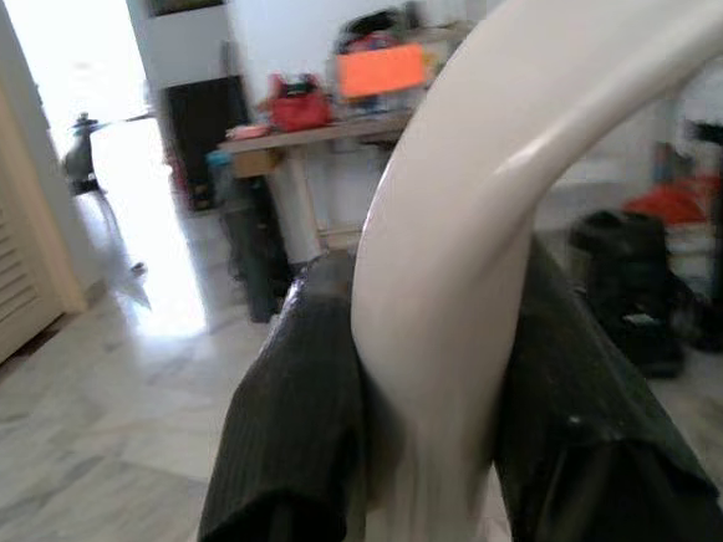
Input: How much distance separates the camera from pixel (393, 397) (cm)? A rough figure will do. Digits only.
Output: 6
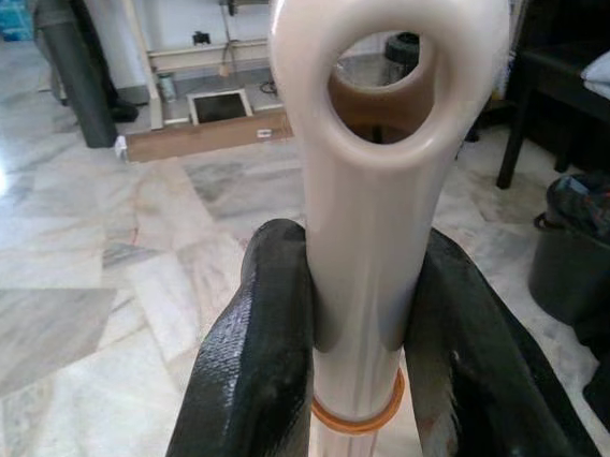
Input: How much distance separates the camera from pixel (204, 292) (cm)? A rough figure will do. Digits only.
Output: 110
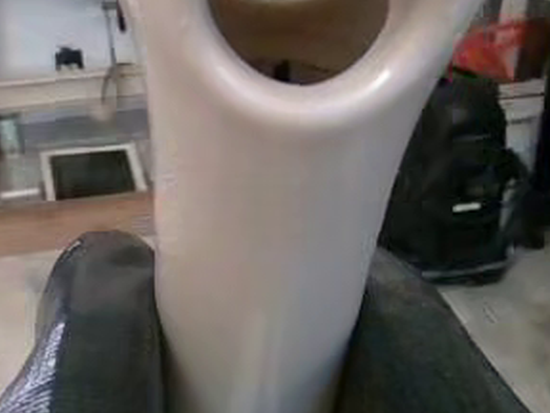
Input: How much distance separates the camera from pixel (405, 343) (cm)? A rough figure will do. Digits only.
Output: 8
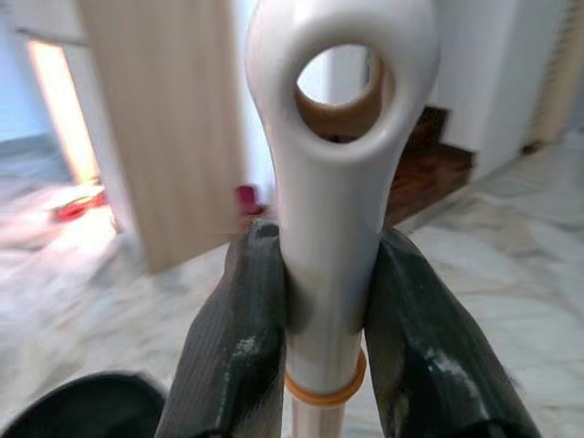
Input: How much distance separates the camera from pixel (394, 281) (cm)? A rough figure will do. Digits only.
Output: 7
